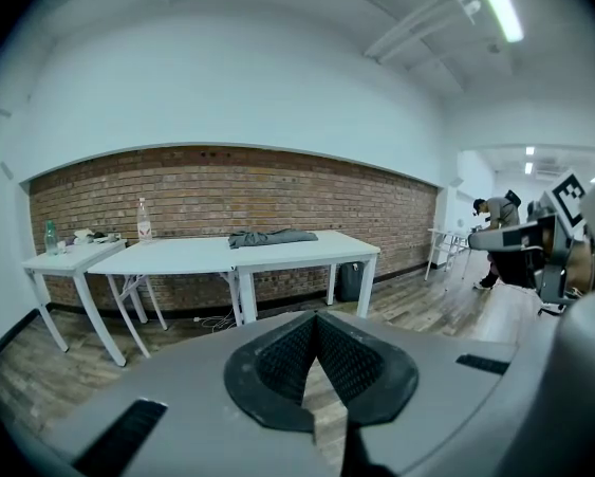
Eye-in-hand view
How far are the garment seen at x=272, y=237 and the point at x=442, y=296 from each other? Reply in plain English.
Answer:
Measured in 3D, the distance from the garment seen at x=272, y=237 to the point at x=442, y=296 is 209.6 cm.
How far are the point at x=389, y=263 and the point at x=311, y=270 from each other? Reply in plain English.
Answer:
Measured in 3D, the distance from the point at x=389, y=263 to the point at x=311, y=270 is 116.3 cm.
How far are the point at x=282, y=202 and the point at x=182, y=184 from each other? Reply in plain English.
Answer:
Measured in 3D, the distance from the point at x=282, y=202 to the point at x=182, y=184 is 80.5 cm.
